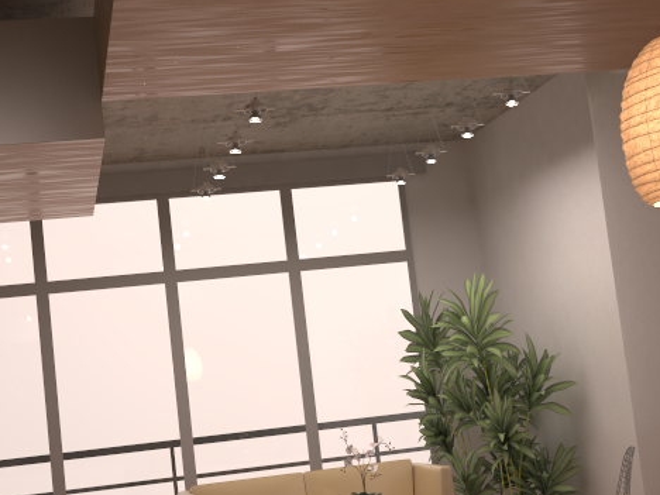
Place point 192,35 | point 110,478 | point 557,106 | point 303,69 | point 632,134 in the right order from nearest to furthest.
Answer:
1. point 632,134
2. point 192,35
3. point 303,69
4. point 557,106
5. point 110,478

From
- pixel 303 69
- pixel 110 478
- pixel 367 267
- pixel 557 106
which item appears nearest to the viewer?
pixel 303 69

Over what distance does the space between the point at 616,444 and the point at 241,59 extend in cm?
438

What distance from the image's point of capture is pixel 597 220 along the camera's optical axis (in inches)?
328

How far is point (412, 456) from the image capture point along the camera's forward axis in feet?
33.6

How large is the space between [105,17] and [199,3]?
0.58 meters

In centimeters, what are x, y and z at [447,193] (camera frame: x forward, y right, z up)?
(1063, 100, 46)

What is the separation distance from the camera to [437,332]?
9979 mm

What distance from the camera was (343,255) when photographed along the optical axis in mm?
10351

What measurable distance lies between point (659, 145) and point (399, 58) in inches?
96.3

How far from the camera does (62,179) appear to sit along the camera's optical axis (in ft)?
21.2

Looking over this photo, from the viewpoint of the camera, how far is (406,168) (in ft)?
34.6

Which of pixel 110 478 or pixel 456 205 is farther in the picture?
pixel 456 205

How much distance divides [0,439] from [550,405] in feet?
13.8

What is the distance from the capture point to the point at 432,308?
10.5 metres

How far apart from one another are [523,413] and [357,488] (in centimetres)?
157

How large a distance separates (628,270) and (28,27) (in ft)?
10.5

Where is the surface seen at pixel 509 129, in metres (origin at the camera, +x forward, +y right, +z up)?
(9.73, 1.40, 0.92)

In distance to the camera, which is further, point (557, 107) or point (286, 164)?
point (286, 164)

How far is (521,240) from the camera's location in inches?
382

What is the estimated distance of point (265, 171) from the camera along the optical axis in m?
10.3

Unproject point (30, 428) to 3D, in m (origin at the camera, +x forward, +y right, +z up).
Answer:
(9.64, -2.33, -1.40)

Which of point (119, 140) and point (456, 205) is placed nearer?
point (119, 140)
